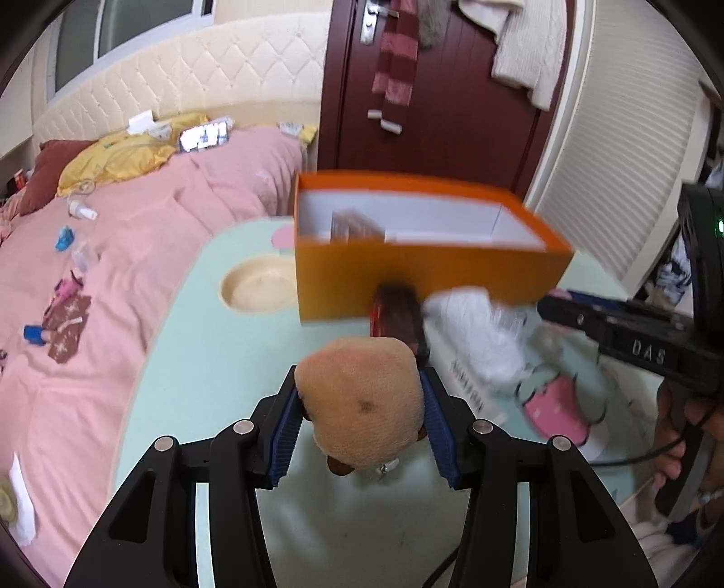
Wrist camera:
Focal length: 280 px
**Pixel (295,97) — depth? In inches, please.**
Looks like 27.5 in.

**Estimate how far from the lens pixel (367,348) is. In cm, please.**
Depth: 10.4 cm.

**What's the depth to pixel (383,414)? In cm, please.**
Somewhere near 9.0 cm.

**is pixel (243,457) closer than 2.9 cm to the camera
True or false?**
False

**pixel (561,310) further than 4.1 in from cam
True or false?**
True

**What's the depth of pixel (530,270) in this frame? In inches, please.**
Looks like 7.7 in.

